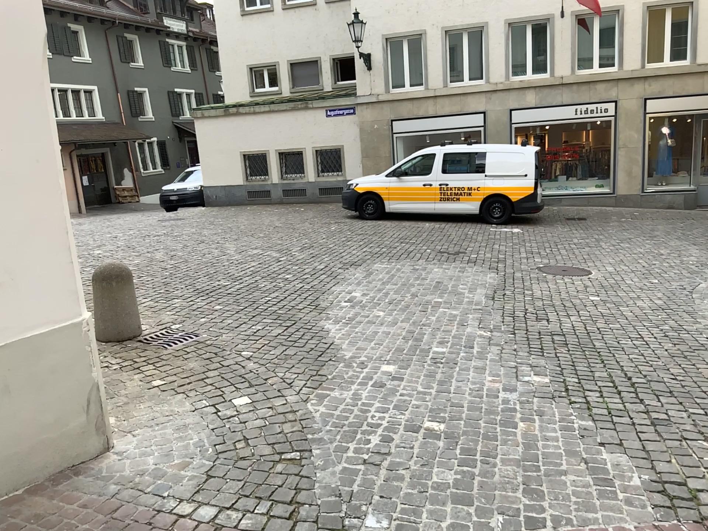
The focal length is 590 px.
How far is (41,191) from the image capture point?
2.85 m

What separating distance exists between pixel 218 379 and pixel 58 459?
54.5 inches

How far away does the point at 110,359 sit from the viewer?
4742mm

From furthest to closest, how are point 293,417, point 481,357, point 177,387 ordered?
point 481,357 > point 177,387 > point 293,417

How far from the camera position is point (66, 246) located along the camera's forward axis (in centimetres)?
299

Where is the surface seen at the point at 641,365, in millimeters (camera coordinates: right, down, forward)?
(2260, 764, 4531)

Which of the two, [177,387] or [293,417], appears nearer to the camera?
[293,417]

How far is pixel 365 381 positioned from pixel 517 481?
1.51 meters

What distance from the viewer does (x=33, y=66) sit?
111 inches

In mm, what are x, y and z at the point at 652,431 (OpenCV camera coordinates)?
(1767, 960, 3414)

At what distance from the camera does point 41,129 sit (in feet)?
9.33

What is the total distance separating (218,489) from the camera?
284 centimetres

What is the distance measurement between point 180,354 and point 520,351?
2802 millimetres

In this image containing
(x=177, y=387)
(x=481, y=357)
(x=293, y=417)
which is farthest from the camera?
(x=481, y=357)

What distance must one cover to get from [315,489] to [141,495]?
830mm

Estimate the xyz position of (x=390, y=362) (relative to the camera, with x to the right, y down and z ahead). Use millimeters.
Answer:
(328, 754, 4602)

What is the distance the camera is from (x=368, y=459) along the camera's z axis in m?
3.12

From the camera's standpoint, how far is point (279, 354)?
4.80m

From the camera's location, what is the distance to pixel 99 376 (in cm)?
319

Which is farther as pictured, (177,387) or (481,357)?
(481,357)

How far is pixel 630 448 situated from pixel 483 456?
0.82 meters

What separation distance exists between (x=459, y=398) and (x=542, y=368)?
0.94 metres
